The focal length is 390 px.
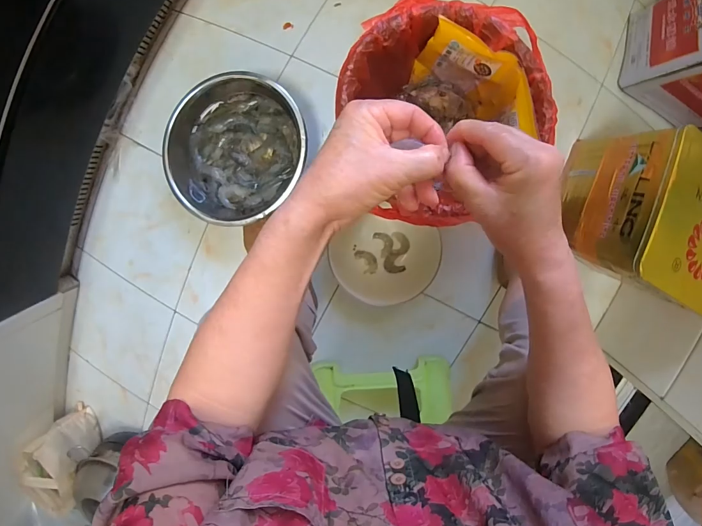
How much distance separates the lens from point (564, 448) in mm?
288

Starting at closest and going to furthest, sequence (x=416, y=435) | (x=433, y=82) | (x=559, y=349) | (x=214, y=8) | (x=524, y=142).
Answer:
(x=524, y=142) < (x=559, y=349) < (x=416, y=435) < (x=433, y=82) < (x=214, y=8)

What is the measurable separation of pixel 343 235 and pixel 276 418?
465 millimetres

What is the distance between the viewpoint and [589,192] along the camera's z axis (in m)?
0.595

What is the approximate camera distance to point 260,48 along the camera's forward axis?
69.4 centimetres

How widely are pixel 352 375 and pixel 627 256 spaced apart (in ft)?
1.852

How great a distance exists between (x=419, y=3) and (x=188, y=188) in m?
0.536

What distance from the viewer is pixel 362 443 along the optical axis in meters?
0.338

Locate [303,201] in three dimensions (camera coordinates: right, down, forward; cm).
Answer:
(-3.2, -4.1, 26.1)

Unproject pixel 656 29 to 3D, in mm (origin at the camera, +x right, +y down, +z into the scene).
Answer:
(613, -475, 509)

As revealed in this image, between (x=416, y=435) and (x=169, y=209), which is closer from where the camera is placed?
(x=416, y=435)

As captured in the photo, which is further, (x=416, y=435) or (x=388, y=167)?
(x=416, y=435)

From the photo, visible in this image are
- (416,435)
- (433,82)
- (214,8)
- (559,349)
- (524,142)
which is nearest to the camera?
(524,142)

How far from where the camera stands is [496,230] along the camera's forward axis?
0.859ft

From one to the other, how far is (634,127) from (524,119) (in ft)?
1.823

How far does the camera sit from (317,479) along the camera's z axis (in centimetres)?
26.9

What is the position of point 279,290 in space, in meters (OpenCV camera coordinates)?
(-0.051, 0.020, 0.279)

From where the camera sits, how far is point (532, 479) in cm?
24.5

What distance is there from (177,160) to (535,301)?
0.694 meters

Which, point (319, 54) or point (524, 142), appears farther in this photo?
point (319, 54)

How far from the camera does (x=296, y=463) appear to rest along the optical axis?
0.894 feet

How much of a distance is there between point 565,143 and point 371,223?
1.483 feet

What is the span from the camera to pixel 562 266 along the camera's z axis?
254 millimetres
